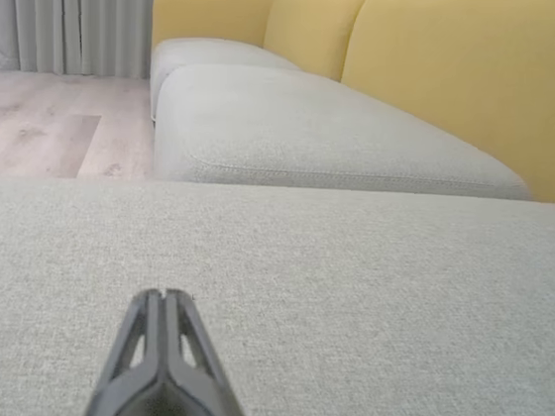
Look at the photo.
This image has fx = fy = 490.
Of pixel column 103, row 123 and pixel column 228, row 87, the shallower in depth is pixel column 228, row 87.
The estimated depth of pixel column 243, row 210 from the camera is 41 cm.
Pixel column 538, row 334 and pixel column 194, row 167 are 50 cm apart.
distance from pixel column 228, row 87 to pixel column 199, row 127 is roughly 33 cm
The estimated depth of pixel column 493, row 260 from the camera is 38 cm.
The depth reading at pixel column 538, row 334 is 30 cm.
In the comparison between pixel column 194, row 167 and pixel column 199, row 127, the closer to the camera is pixel column 194, row 167.
